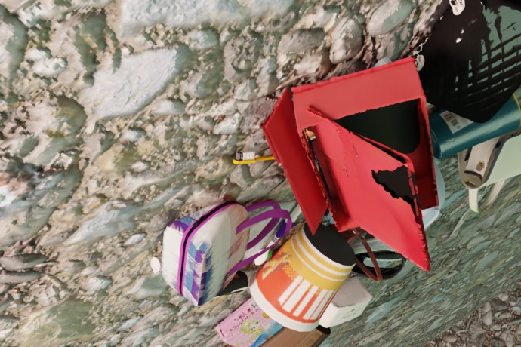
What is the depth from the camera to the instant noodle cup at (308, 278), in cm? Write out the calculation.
Edges: (331, 226), (273, 320)
Physical size across the line of sight: about 16.3 cm
Apparent size = sqrt((331 - 273)^2 + (320 - 226)^2) = 110 px
Focal length: about 690 px
Depth = focal length * physical size / apparent size = 690 * 16.3 / 110 = 102.2 cm
